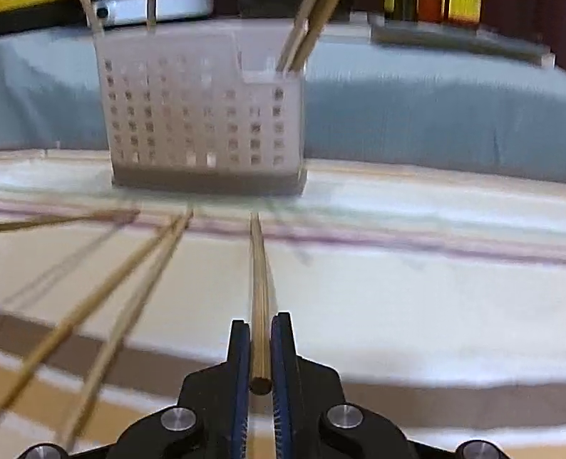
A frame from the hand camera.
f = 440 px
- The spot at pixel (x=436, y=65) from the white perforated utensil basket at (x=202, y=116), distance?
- 14.4 inches
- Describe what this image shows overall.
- A dark two-fingered gripper reaches in from the bottom of the view, with a thin wooden stick between its fingers. More wooden sticks lie to the left on a striped cloth, and a white basket with square holes stands behind them with sticks poking out of the top. The background is blurry, with a blue-grey area and some dark and colourful items along the top.
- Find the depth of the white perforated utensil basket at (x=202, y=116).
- 13.9 inches
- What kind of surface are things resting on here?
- A pale cloth with coloured stripes
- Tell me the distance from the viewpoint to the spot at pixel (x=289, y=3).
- 26.3 inches
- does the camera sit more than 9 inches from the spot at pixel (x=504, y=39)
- Yep
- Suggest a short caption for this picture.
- Gripper lined up with a wooden stick
